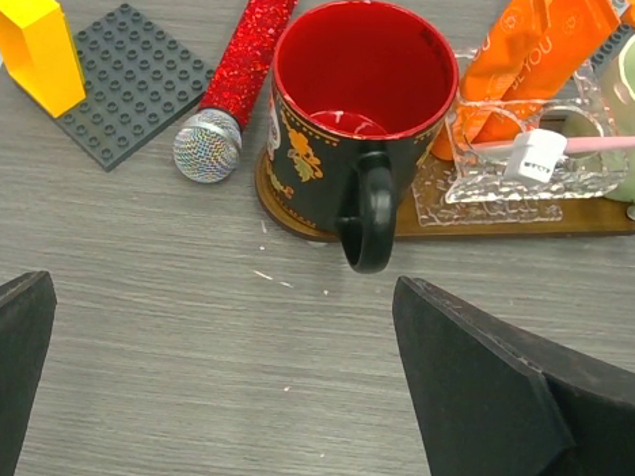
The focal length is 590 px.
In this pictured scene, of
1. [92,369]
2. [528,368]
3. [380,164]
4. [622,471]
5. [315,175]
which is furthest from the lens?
[92,369]

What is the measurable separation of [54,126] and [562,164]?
36.8cm

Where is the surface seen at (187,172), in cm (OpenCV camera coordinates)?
(-9.6, -4.8, 42.2)

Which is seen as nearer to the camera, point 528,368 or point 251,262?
point 528,368

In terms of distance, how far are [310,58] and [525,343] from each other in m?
0.302

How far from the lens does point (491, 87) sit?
37.2 cm

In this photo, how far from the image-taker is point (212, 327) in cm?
39.6

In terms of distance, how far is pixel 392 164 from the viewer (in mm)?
331

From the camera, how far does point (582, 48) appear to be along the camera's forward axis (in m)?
0.338

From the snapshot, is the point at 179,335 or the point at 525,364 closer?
the point at 525,364

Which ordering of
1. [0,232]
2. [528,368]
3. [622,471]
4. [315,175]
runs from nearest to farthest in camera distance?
[622,471], [528,368], [315,175], [0,232]

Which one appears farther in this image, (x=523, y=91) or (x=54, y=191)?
(x=54, y=191)

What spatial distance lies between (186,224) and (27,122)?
6.47 inches

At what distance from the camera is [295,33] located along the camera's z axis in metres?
0.343

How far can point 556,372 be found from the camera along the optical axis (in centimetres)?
8.9

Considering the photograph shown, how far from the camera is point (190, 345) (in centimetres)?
38.9

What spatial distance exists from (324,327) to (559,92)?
0.216 metres

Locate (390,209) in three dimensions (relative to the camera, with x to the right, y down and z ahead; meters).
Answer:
(0.036, -0.015, 0.307)

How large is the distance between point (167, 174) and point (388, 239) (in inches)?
8.18

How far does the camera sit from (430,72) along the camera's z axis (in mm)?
360

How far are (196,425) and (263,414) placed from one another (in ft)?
0.143

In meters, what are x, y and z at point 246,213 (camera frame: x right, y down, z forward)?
(-0.054, -0.018, 0.437)

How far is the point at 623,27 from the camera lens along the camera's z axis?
55.4 cm
